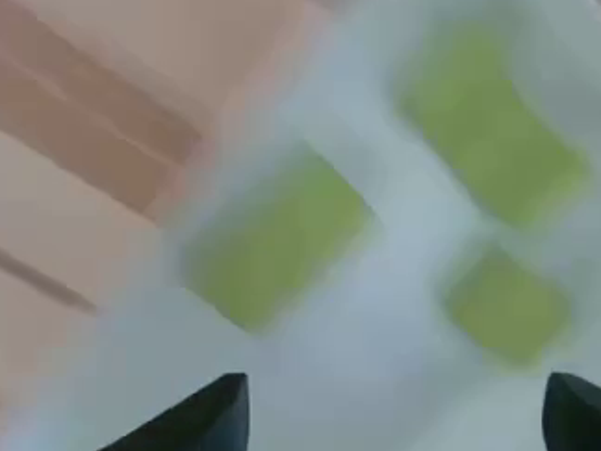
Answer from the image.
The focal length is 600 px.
1. Measured only along the gripper's pointing direction, how far away from the fingertips is the white tray @ [353, 427]?
Ignoring sideways offset, the white tray @ [353, 427] is ahead of the fingertips along the approach axis by 11.7 centimeters.
2. which direction should the robot hand go, and how much, to face the white tray @ [353, 427] straight on
To center the white tray @ [353, 427] on the tool axis, the gripper moves 0.7 centimeters to the left and 8.0 centimeters down.
